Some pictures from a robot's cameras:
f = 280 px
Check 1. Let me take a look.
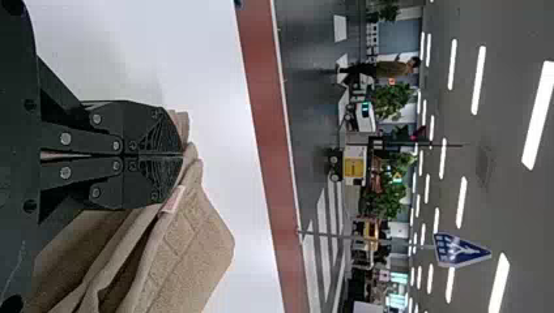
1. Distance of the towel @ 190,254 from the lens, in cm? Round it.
Approx. 27 cm.
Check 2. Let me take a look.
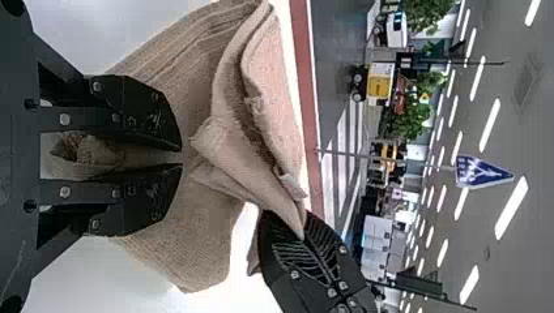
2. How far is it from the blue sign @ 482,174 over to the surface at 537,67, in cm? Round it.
Approx. 278 cm.
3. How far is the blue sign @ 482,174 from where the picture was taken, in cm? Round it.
Approx. 278 cm.
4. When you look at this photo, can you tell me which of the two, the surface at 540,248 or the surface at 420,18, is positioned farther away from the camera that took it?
The surface at 420,18.
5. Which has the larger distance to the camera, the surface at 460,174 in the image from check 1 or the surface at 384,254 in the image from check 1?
The surface at 384,254 in the image from check 1.
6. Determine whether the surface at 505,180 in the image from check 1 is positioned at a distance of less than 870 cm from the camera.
Yes.
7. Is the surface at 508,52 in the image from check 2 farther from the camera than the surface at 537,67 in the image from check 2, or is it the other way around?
The surface at 508,52 in the image from check 2.
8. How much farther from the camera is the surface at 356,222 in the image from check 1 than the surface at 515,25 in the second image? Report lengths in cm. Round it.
270 cm.
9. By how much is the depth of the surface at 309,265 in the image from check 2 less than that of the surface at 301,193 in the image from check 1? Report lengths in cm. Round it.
367 cm.
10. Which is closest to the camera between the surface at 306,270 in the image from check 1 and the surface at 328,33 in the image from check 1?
The surface at 306,270 in the image from check 1.
